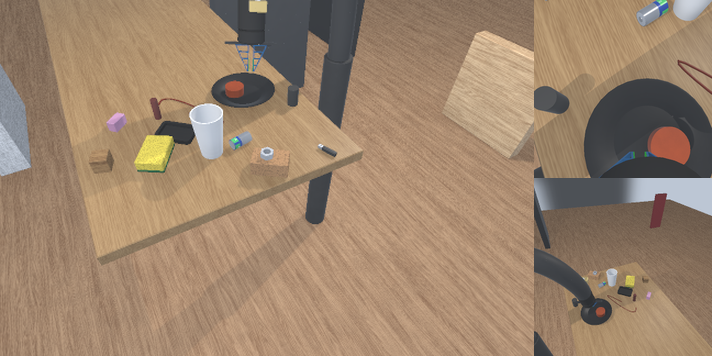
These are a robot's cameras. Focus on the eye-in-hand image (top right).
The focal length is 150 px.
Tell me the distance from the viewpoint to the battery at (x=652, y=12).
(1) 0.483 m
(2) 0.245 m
(2) 0.245 m
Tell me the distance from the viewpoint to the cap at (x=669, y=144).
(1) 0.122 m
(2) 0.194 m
(2) 0.194 m
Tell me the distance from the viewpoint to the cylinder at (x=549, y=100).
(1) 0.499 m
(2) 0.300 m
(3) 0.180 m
(3) 0.180 m
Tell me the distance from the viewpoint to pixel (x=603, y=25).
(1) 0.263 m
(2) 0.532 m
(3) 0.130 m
(1) 0.263 m
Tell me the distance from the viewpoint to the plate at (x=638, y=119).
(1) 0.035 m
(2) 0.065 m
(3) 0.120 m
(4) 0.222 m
(4) 0.222 m
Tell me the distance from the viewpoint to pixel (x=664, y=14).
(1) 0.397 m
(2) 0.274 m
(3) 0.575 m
(2) 0.274 m
